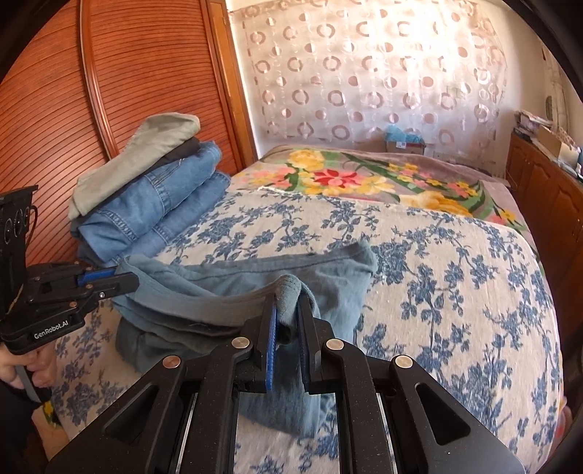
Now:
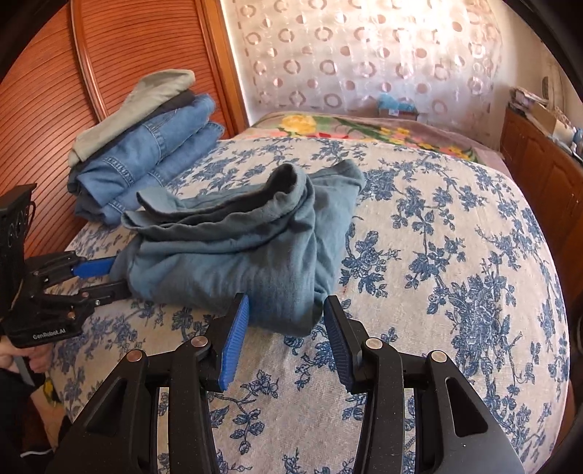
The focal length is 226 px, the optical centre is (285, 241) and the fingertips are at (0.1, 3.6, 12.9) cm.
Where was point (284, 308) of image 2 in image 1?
[293, 420]
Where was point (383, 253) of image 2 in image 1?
[389, 349]
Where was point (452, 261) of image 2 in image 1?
[455, 352]
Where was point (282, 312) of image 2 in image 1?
[291, 423]
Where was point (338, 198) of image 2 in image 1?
[348, 294]
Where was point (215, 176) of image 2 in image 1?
[221, 240]
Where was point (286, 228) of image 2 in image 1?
[294, 339]
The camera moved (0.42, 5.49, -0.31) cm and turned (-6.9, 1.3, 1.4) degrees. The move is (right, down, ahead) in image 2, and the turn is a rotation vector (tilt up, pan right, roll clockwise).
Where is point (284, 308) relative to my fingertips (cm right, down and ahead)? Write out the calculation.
Match in image 1: (293, 420)
Lens distortion: too large to triangulate
Depth by eye ≈ 11.7 cm
Right of the camera = (x - centre x) · depth / focal length = (284 - 285) · 11.7 / 226 = -0.1 cm
Down from the camera = (y - centre y) · depth / focal length = (308 - 241) · 11.7 / 226 = 3.5 cm
From the fingertips = (right, down, depth) - fingertips = (-0.1, 3.5, 11.7) - (0.1, 3.6, 12.9) = (-0.2, -0.1, -1.2) cm
Between the fingers? yes
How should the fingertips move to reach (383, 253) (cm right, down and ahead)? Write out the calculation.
Match in image 1: (389, 349)
Lens distortion: too large to triangulate
Depth by eye ≈ 16.2 cm
Right of the camera ≈ 7.6 cm
Down from the camera ≈ 0.9 cm
From the fingertips = (right, down, depth) - fingertips = (7.6, 0.9, 16.2) - (0.1, 3.6, 12.9) = (7.5, -2.7, 3.3) cm
Between the fingers? no
